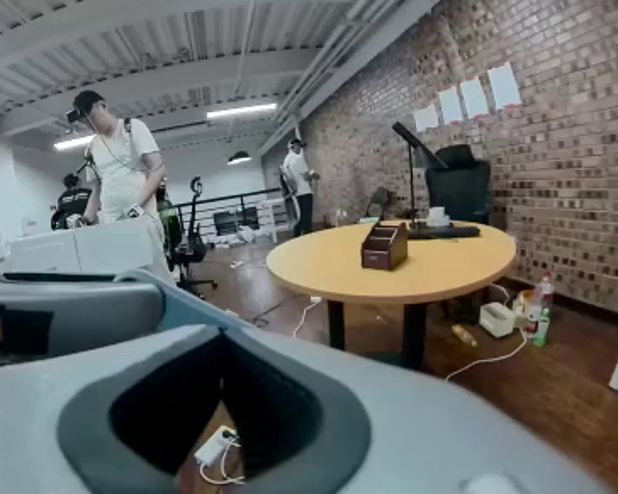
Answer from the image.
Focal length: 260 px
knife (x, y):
no knife in this image
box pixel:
386,243
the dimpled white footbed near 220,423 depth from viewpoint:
no dimpled white footbed visible
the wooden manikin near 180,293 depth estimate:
not in this picture
